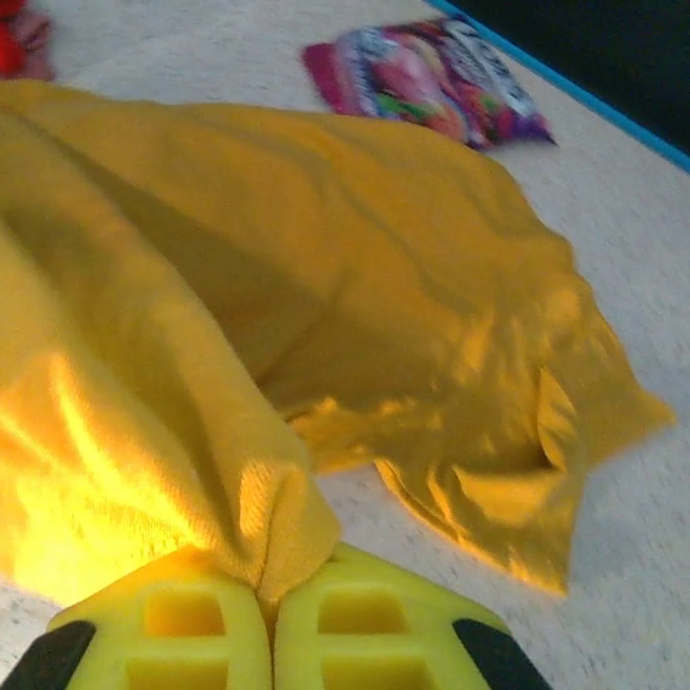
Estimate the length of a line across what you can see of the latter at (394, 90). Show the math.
True size ~ 14.3 cm
Opposite edges: (322, 98), (514, 77)
Apparent size = sqrt((514 - 322)**2 + (98 - 77)**2) = 193 px
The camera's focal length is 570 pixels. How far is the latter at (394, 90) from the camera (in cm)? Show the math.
Depth = focal length * true size / apparent size = 570 * 14.3 / 193 = 42.2 cm
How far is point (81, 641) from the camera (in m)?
0.060
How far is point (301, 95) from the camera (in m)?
0.404
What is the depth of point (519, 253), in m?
0.365
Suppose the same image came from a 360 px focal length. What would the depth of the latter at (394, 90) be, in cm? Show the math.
Depth = focal length * true size / apparent size = 360 * 14.3 / 193 = 26.7 cm
